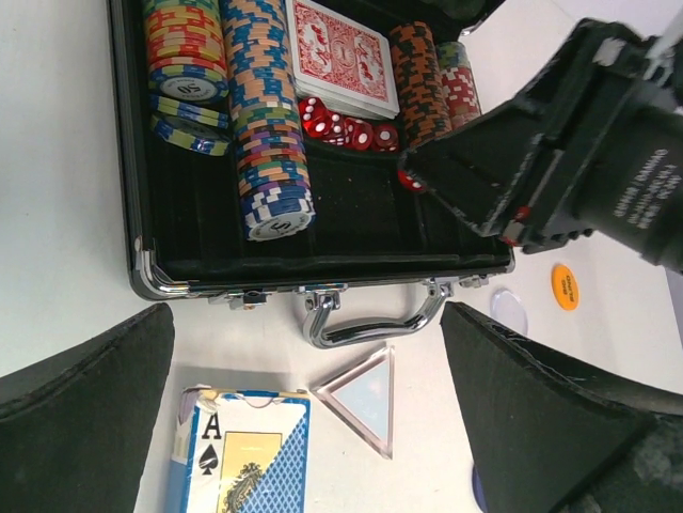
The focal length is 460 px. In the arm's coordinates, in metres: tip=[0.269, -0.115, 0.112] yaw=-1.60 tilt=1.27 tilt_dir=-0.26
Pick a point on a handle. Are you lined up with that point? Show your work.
Handle: pixel (365, 330)
Spot straight below the gripper: (183, 347)
Offset right in the picture ~ 0.119 m
Offset up in the picture ~ 0.018 m
Picture right, in the arm's axes = (cos(yaw), sin(yaw)) = (cos(-1.60), sin(-1.60)) = (-0.029, -1.000)
Picture up, in the arm's axes = (-sin(yaw), cos(yaw)) = (1.000, -0.029)
Move = offset right * picture right + offset up * picture up = 0.119 * (-0.029, -1.000) + 0.018 * (1.000, -0.029) = (0.015, -0.120) m
New position = tip + move = (0.269, -0.115) + (0.015, -0.120) = (0.284, -0.235) m
Length of the move = sqrt(0.015**2 + (-0.120)**2) = 0.121 m
Lined up (within 0.02 m)? 0.121 >= 0.02, so no
